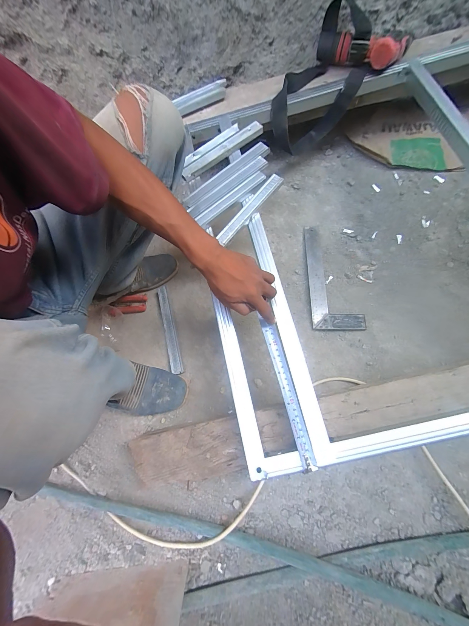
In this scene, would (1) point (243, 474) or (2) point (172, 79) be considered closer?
(1) point (243, 474)

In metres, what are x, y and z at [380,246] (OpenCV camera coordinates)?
(0.411, -0.188, 0.673)

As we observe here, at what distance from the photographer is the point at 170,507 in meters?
0.448

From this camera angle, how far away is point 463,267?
0.644 metres

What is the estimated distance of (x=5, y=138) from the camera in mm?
196

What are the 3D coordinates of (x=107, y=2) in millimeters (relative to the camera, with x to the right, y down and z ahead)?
(-296, -724, 559)

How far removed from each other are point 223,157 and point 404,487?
0.773 metres

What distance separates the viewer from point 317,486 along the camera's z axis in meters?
0.459

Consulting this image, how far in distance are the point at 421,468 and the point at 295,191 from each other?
736 mm

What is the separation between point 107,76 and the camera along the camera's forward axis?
640mm

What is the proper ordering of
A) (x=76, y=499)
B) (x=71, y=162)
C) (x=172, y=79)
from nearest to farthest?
(x=71, y=162), (x=76, y=499), (x=172, y=79)

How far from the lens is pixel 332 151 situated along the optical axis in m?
0.769

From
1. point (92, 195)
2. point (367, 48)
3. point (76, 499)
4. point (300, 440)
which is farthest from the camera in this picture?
point (367, 48)

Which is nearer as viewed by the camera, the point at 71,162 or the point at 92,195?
the point at 71,162

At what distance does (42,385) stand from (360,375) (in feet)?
1.867

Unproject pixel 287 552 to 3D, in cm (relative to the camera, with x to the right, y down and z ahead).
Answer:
(8.7, 38.8, 38.9)

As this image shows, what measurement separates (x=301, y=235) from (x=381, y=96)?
436 millimetres

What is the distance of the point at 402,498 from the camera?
1.442 ft

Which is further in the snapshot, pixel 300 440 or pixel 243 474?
pixel 243 474

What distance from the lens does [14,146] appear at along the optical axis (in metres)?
0.204

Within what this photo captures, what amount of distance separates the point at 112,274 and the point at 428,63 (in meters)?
0.975

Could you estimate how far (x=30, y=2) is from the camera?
21.19 inches

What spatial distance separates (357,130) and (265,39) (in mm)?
366
